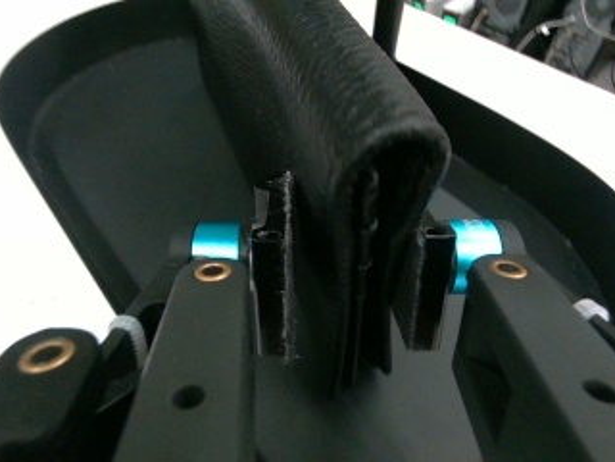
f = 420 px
**Question:** Work out how far the surface at 83,220 is from the camera's viewpoint. In centimeters, please. No need to be exact.
**Answer:** It's roughly 17 cm from the lens.

**Question:** Work out how far the surface at 383,399 is from the camera's viewpoint. In centimeters, please. No need to be exact.
**Answer:** It's roughly 12 cm from the lens.

**Question:** Work out how far the surface at 246,420 is from the camera's viewpoint. In centimeters, please. No need to be exact.
**Answer:** It's roughly 5 cm from the lens.

**Question:** Work out how far the surface at 150,303 is from the camera's viewpoint. In centimeters, please. No need to be exact.
**Answer:** It's roughly 8 cm from the lens.

**Question:** Work out how far the surface at 418,222 is from the camera's viewpoint. In centimeters, please. No need to be exact.
**Answer:** It's roughly 8 cm from the lens.

**Question:** Work out how far the surface at 333,412 is from the camera's viewpoint. In centimeters, please. No need to be exact.
**Answer:** It's roughly 12 cm from the lens.

**Question:** Depth reading at the surface at 166,312 (centimeters)? No need to be exact.
**Answer:** 6 cm from the camera.

